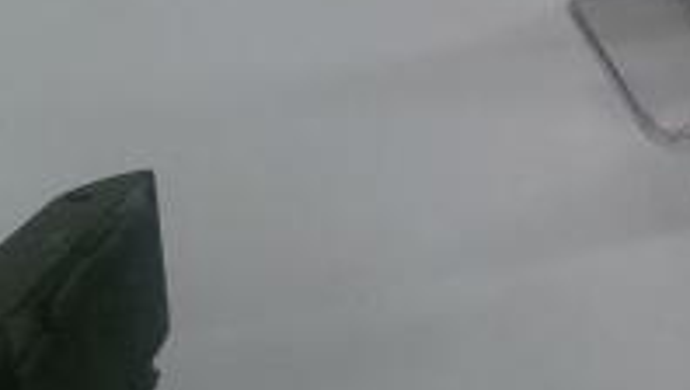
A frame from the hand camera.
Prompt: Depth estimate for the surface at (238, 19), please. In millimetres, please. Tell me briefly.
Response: It's about 205 mm away.

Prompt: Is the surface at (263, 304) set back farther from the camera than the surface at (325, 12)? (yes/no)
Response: No.

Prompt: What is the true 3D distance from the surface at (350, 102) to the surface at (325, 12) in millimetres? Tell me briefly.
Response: Close to 34 mm.

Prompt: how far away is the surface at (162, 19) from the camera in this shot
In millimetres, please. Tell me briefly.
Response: That's 202 mm.

